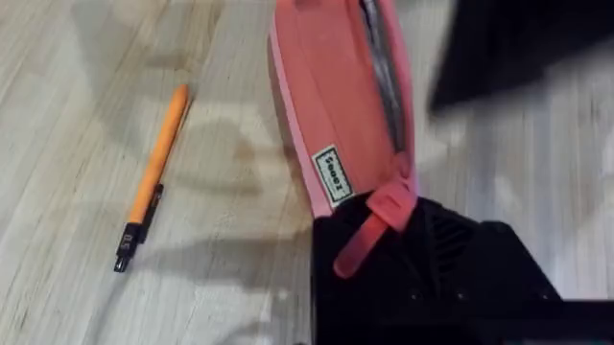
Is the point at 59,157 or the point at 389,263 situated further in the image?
the point at 59,157

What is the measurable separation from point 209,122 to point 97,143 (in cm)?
8.4

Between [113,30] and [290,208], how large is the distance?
8.34 inches

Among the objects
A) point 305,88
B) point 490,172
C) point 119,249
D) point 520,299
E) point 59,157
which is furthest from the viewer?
point 490,172

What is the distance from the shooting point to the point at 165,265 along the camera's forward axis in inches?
9.44

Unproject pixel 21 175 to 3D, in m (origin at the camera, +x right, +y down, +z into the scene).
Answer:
(-0.203, 0.000, 0.251)

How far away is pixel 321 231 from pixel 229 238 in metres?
0.12

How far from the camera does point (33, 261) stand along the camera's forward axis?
23.4 cm

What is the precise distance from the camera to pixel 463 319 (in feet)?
0.35

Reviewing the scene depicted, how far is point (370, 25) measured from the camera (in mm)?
188

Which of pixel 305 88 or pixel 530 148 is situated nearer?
pixel 305 88

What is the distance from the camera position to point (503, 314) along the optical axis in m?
0.11

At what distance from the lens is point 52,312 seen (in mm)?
226

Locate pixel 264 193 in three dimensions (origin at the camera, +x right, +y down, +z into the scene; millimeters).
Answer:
(-30, 13, 260)

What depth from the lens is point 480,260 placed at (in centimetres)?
13.6

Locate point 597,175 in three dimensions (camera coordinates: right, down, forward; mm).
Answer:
(241, 0, 287)

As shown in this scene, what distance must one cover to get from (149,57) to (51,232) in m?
0.15

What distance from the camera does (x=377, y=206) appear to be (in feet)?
0.55

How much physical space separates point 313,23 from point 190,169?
0.446 feet

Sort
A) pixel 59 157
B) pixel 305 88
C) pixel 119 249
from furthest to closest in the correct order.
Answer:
pixel 59 157, pixel 119 249, pixel 305 88

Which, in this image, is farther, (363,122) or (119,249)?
(119,249)

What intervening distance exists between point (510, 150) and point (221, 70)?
24.8 cm

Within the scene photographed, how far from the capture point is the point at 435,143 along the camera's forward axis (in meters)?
0.28
